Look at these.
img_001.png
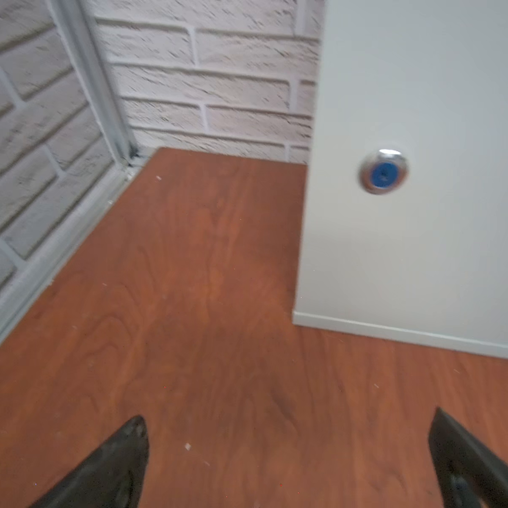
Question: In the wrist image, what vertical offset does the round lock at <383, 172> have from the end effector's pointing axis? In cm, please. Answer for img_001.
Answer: up 5.9 centimeters

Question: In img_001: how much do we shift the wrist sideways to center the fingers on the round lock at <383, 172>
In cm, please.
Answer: right 5.5 centimeters

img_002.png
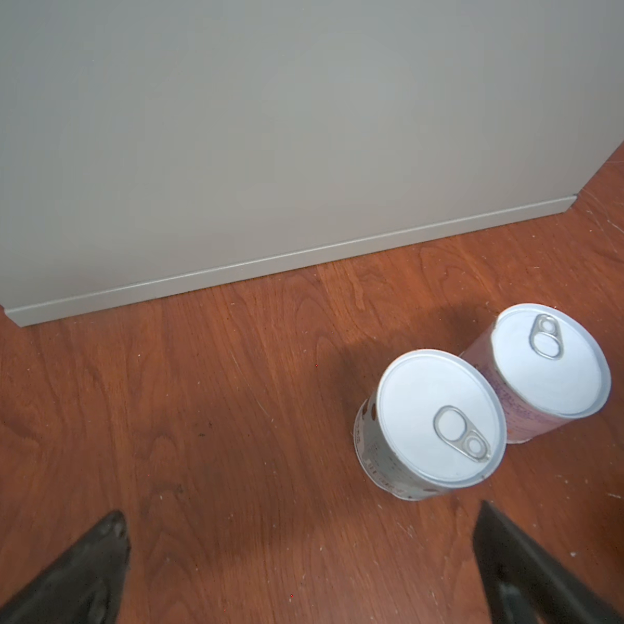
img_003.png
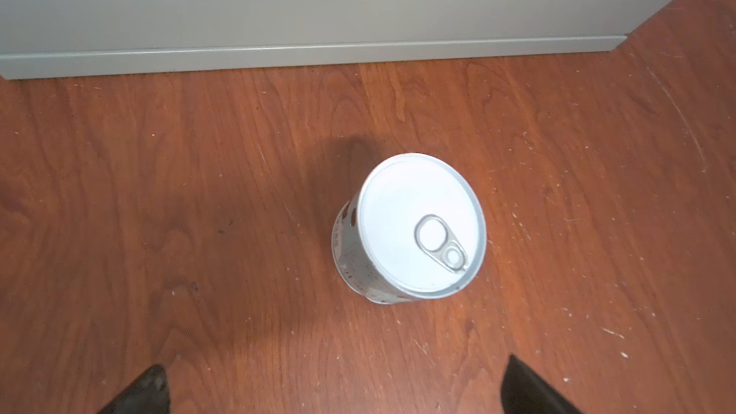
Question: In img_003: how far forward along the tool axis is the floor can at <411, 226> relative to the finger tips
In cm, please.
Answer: 9.3 centimeters

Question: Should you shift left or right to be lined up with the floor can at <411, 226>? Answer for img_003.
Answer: right

